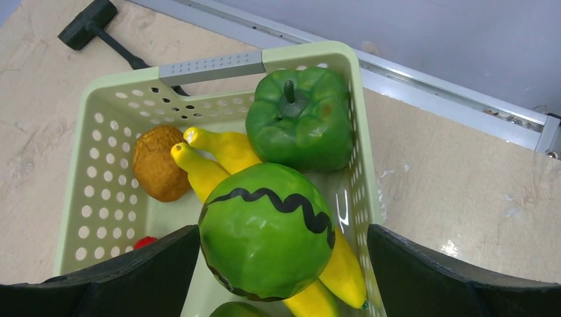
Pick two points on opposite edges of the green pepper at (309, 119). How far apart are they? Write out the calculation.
Real size ≈ 6.9 cm
Edge pixels: (245, 119), (350, 119)
Size in pixels = 350 - 245 = 105 px
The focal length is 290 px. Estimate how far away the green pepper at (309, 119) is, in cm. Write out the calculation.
Distance = focal length × real size / size in pixels = 290 × 6.9 / 105 = 19.1 cm
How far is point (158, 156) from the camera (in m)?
0.235
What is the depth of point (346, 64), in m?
0.196
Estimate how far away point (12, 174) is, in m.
0.314
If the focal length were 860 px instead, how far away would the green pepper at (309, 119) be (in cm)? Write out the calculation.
Distance = focal length × real size / size in pixels = 860 × 6.9 / 105 = 56.5 cm
